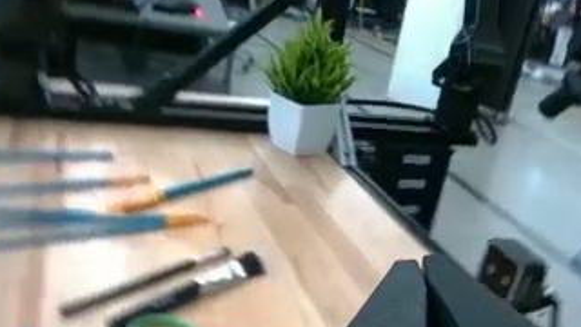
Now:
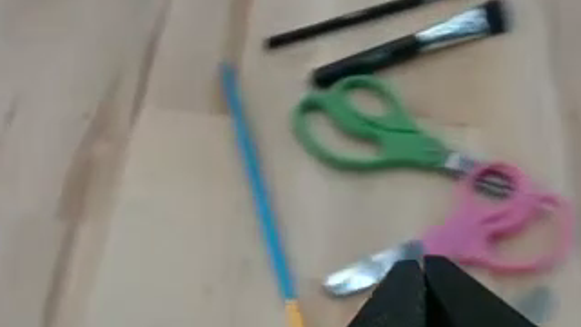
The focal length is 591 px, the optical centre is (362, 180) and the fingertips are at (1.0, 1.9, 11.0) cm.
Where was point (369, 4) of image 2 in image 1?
[149, 271]
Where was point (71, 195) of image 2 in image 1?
out of view
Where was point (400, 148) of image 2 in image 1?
out of view
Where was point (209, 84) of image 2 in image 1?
out of view
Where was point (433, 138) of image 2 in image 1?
out of view
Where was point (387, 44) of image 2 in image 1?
[171, 290]
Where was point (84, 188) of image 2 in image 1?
out of view
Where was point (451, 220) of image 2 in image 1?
out of view
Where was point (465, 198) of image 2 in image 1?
out of view
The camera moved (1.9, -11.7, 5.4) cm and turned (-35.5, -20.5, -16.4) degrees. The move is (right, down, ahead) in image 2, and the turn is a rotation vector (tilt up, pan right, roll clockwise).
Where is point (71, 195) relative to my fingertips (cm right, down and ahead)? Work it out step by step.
Match in image 1: out of view, so can't triangulate
Depth by eye ~ 25.9 cm
Right of the camera ~ -12.9 cm
Down from the camera ~ 0.7 cm
Offset = (right, down, depth) - fingertips = (-12.9, 0.7, 25.9) - (1.0, 1.9, 11.0) = (-13.9, -1.2, 14.9) cm
If I closed now, would that point be between the fingertips? no
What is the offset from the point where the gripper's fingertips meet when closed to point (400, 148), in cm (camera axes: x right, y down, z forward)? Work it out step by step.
Match in image 1: out of view, so can't triangulate
Depth by eye ~ 29.4 cm
Right of the camera = (x - centre x) * depth / focal length = (400 - 362) * 29.4 / 591 = 1.9 cm
Down from the camera = (y - centre y) * depth / focal length = (148 - 180) * 29.4 / 591 = -1.6 cm
Offset = (right, down, depth) - fingertips = (1.9, -1.6, 29.4) - (1.0, 1.9, 11.0) = (0.9, -3.5, 18.4) cm
If I closed now, would that point be between the fingertips? no
